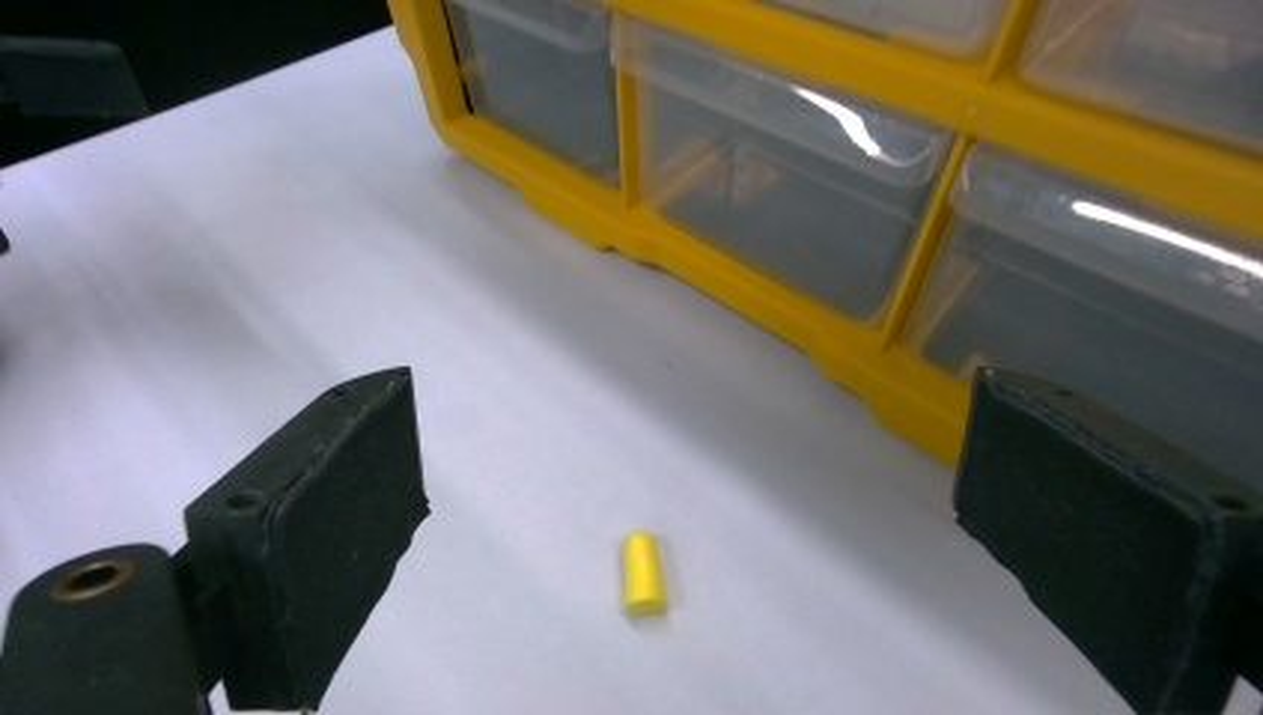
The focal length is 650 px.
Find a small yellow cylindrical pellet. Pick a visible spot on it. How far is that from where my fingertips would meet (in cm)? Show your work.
Where the fingertips would meet: pixel (681, 407), depth ~ 11.2 cm
Small yellow cylindrical pellet: pixel (641, 573), depth ~ 18.6 cm
Ahead = object depth - fingertip depth = 18.6 - 11.2 = 7.4 cm
Right of the fingertips ~ -0.5 cm
Down from the fingertips ~ 5.4 cm
Total distance = sqrt(ahead**2 + right**2 + down**2) = sqrt(7.4**2 + (-0.5)**2 + 5.4**2) = 9.2 cm
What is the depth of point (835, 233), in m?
0.210
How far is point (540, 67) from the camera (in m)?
0.267
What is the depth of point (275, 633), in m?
0.063
